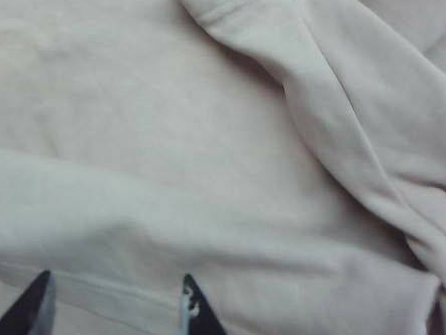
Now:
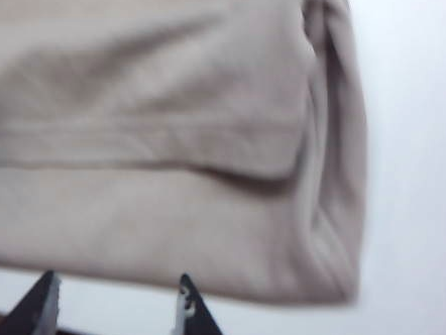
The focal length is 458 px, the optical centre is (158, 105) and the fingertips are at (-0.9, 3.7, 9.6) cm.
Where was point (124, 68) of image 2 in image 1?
[213, 269]
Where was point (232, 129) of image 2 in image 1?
out of view
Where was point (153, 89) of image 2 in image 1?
[243, 306]
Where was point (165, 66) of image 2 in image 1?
[261, 291]
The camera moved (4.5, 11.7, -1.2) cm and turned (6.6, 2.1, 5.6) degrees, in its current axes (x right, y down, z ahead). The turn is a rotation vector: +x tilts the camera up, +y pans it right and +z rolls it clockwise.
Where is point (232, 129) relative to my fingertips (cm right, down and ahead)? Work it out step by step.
Same point in image 1: out of view, so can't triangulate
Estimated depth ≈ 20.1 cm
Right of the camera = (x - centre x) × depth / focal length = (232 - 158) × 20.1 / 458 = 3.2 cm
Down from the camera = (y - centre y) × depth / focal length = (129 - 105) × 20.1 / 458 = 1.1 cm
Offset = (right, down, depth) - fingertips = (3.2, 1.1, 20.1) - (-0.9, 3.7, 9.6) = (4.1, -2.6, 10.5) cm
Between the fingers? no
